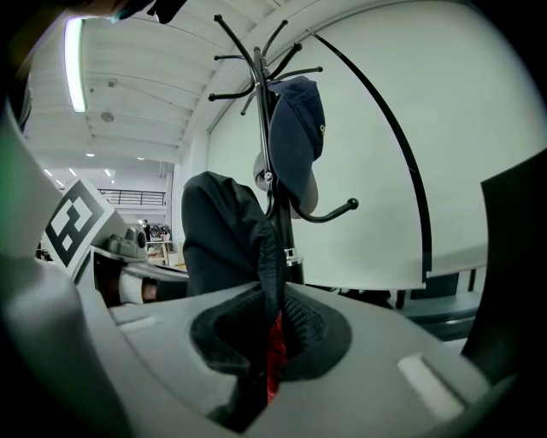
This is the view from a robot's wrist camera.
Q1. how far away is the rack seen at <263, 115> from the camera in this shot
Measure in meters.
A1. 0.199 m

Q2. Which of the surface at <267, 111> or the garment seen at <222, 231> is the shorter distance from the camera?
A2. the garment seen at <222, 231>

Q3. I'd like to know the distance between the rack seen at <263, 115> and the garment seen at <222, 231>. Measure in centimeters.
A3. 22.0 cm

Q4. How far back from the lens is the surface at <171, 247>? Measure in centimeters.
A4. 275.4 cm

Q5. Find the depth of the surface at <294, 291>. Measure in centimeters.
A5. 8.8 cm

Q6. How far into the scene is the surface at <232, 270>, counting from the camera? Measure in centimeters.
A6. 10.5 cm

